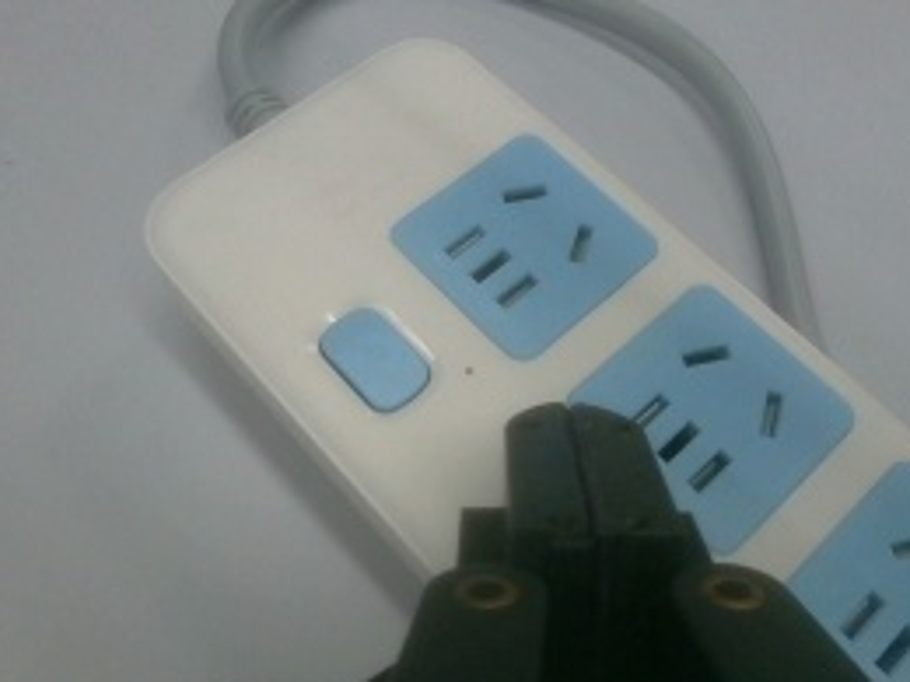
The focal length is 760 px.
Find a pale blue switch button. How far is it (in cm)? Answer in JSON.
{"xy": [369, 351], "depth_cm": 12.1}
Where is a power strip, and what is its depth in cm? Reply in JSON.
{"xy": [435, 281], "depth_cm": 12.6}
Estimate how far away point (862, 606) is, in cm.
10.9
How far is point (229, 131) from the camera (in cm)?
17.3
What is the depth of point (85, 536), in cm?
13.7
